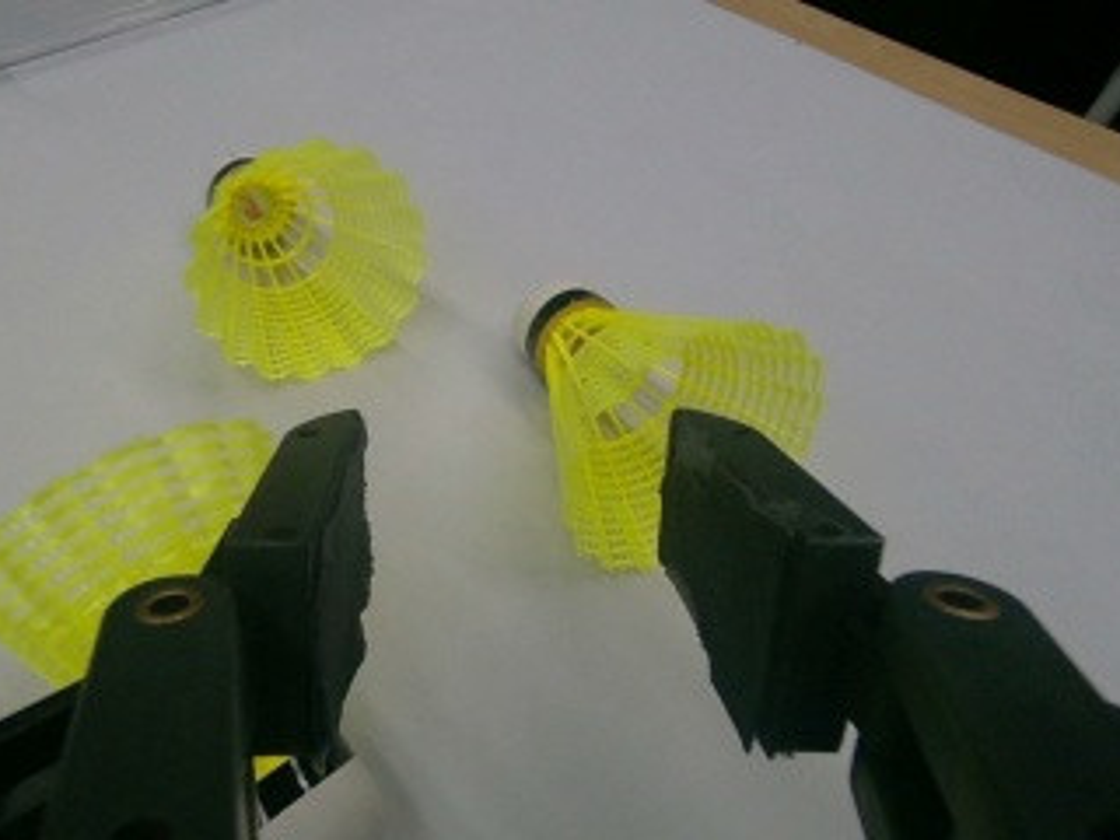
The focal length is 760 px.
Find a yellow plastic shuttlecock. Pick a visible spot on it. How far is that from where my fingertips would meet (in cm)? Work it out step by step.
Where the fingertips would meet: at (510, 464), depth ≈ 11.2 cm
Yellow plastic shuttlecock: at (309, 232), depth ≈ 22.9 cm
Forward = object depth - fingertip depth = 22.9 - 11.2 = 11.7 cm
Right of the fingertips ≈ -5.1 cm
Down from the fingertips ≈ -6.3 cm
Distance = √(forward² + right² + down²) = √(11.7² + (-5.1)² + (-6.3)²) = 14.2 cm
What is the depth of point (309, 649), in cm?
7.2
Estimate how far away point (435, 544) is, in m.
0.184
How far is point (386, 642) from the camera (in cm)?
16.8
